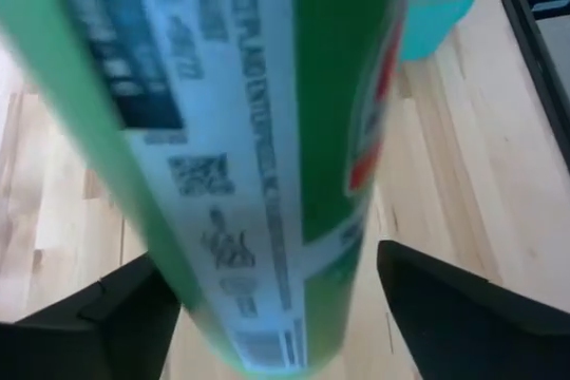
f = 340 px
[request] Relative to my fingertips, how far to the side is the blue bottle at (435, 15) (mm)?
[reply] It's 132 millimetres to the right.
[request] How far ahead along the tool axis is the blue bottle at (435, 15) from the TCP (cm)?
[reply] Something like 19.9 centimetres.
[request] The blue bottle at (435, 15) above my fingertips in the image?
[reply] Yes.
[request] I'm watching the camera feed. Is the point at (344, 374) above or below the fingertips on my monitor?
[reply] In the picture, the point at (344, 374) is below the fingertips.
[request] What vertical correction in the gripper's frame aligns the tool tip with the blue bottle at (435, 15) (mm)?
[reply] Move 96 millimetres up.
